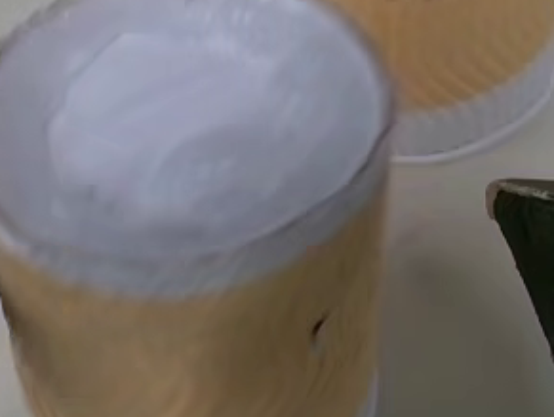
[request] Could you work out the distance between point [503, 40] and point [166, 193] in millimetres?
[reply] 100
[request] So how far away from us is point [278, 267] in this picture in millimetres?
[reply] 87
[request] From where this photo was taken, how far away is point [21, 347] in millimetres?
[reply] 92
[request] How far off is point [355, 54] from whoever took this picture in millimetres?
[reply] 105
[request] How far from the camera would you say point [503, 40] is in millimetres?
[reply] 161
